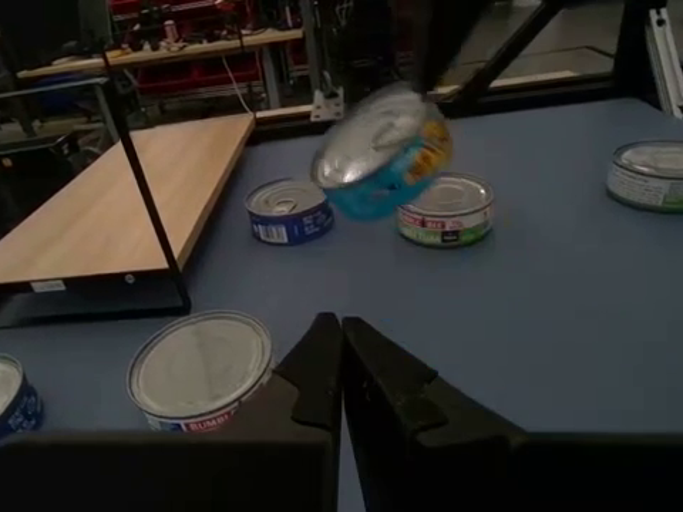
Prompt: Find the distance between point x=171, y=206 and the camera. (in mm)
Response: I'd estimate 421 millimeters.

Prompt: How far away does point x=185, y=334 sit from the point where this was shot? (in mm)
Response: That's 286 millimeters.

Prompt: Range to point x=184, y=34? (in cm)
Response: It's 286.4 centimeters away.

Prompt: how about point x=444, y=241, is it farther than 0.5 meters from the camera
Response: No.

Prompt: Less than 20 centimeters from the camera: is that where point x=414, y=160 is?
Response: No.

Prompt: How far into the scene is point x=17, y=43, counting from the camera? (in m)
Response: That's 3.266 meters.

